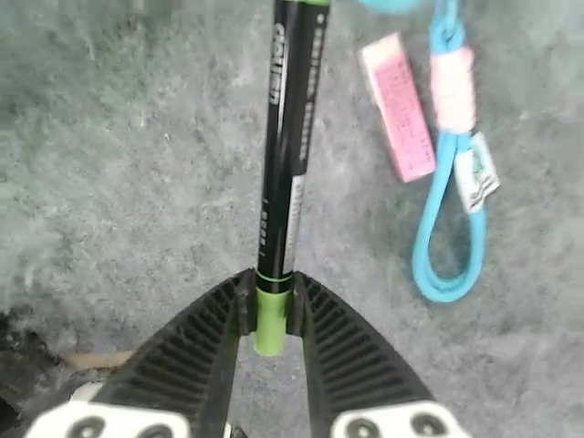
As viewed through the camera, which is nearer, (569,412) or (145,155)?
(145,155)

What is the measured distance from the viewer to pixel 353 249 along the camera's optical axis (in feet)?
0.680

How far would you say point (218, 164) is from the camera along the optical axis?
0.628ft

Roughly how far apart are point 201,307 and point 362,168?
0.369 feet

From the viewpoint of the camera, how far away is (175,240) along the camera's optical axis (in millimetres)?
201

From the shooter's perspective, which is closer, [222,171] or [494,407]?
[222,171]

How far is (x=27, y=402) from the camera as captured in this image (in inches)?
8.55

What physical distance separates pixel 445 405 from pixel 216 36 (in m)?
0.229

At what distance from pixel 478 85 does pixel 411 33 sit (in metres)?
0.039

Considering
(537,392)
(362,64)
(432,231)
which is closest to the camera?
(362,64)

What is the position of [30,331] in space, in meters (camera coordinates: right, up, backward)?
(-0.139, -0.058, -0.212)

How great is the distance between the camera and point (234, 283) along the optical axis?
0.406ft

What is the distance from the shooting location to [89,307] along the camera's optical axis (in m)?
0.210

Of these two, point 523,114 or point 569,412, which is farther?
point 569,412

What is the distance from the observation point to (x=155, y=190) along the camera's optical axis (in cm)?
19.4

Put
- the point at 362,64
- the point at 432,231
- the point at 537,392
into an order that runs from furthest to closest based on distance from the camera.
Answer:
1. the point at 537,392
2. the point at 432,231
3. the point at 362,64

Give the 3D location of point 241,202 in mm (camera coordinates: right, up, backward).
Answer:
(-28, 8, -197)

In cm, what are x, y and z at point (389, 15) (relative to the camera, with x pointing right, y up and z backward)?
(3.8, 8.7, -17.5)

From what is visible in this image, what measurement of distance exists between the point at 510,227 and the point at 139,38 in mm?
194

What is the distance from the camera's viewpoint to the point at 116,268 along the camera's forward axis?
0.670 ft

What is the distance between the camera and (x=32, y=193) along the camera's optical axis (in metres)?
0.192

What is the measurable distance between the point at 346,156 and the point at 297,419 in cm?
15.1

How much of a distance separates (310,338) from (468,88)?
11.8 cm
